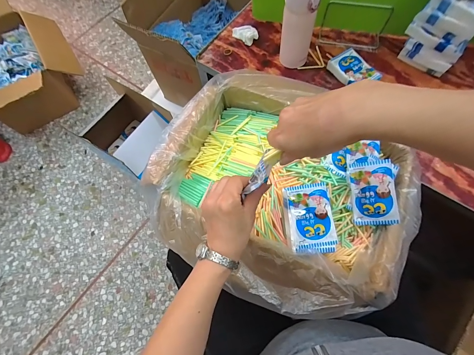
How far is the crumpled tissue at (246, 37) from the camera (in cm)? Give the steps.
Endpoints: (232, 35), (258, 35)
Physical size ≈ 7.1 cm
Apparent size = 258 − 232 = 26 px
Focal length ≈ 250 px
Distance = focal length × physical size / apparent size = 250 × 7.1 / 26 = 68.3 cm
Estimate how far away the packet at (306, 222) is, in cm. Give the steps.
Endpoints: (310, 184), (310, 251)
Physical size ≈ 11.6 cm
Apparent size = 251 − 184 = 67 px
Distance = focal length × physical size / apparent size = 250 × 11.6 / 67 = 43.3 cm
